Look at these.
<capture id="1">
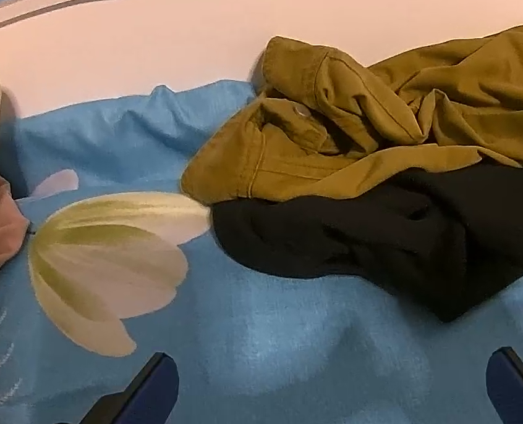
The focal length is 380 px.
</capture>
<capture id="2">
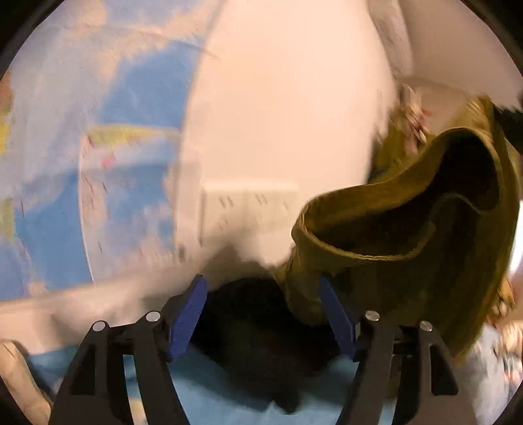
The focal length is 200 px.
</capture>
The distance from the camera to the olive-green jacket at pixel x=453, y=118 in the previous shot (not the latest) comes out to 0.227 meters.
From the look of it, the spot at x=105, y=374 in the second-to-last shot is 0.172 meters from the camera.
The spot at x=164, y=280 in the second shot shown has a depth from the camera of 0.255 meters.
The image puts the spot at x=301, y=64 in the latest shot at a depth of 0.283 meters.
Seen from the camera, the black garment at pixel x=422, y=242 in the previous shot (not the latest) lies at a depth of 0.180 meters.
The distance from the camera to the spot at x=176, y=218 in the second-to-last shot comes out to 0.252 meters.
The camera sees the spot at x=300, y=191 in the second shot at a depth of 0.430 meters.
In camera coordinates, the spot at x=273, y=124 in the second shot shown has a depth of 0.295 meters.
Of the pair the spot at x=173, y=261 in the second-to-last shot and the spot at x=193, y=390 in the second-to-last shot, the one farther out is the spot at x=173, y=261 in the second-to-last shot.
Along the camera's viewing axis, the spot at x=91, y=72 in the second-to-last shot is 0.288 meters out.
